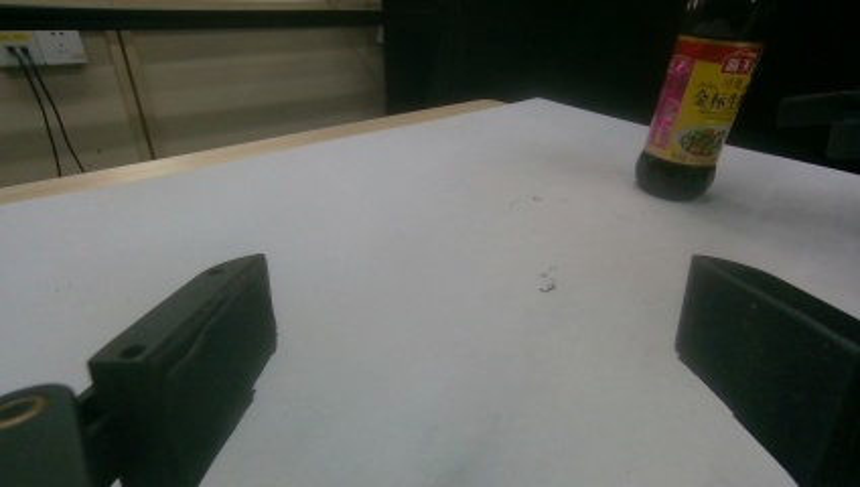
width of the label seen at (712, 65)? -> 5.9 centimetres
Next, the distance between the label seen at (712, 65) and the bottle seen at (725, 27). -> 2.7 centimetres
